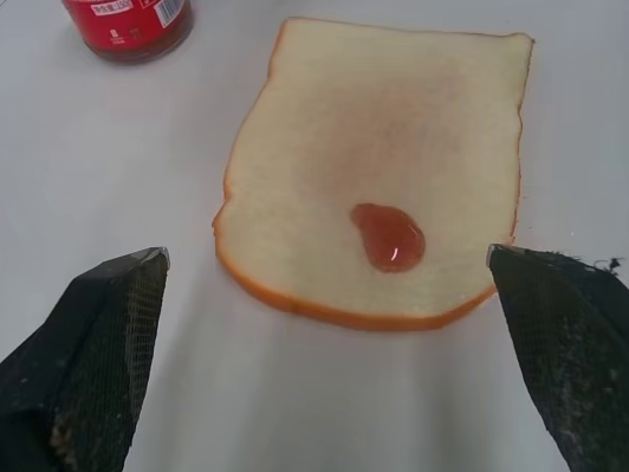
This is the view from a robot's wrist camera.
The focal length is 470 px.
Give me the width of the bread, please.
A. 10.4 cm B. 3.3 cm C. 4.8 cm D. 7.1 cm
A

Please report the distance between the lens and the bread.
A. 16.9 cm B. 34.2 cm
A

